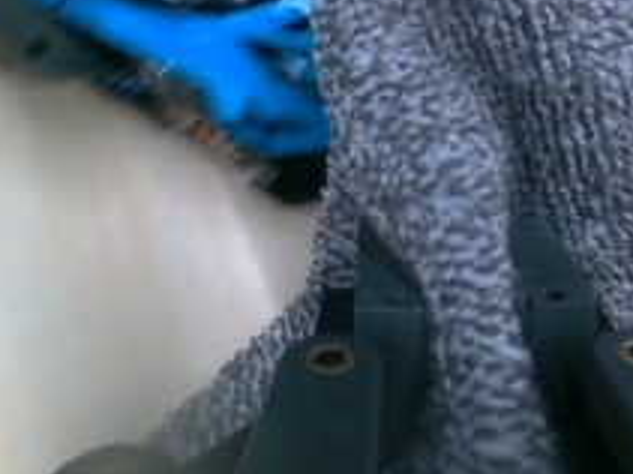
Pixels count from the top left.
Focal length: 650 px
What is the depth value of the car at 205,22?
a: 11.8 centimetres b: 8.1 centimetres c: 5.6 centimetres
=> a
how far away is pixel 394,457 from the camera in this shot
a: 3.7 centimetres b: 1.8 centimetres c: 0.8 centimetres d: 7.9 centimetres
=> d
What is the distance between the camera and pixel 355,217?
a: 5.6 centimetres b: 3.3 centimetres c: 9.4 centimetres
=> c
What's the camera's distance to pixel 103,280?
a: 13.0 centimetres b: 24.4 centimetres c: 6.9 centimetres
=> a
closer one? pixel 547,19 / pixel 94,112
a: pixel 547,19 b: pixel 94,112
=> a
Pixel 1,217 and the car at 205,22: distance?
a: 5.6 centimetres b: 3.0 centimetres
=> a
